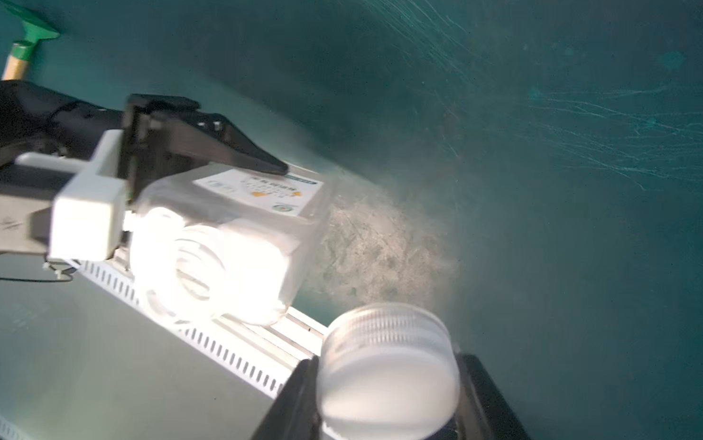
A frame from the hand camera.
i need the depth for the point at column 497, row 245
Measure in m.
0.34
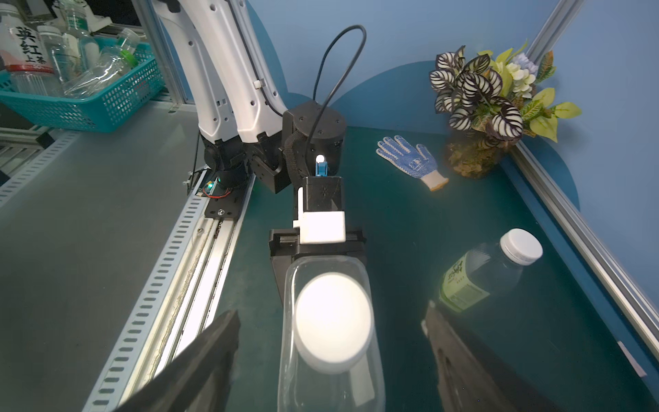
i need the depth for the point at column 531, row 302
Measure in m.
0.46
